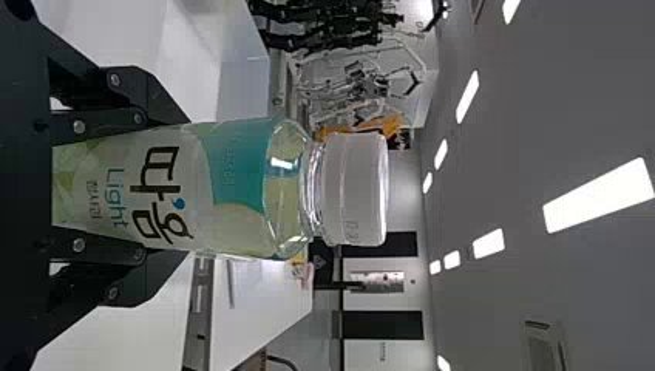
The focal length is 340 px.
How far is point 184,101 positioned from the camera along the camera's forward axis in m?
0.471
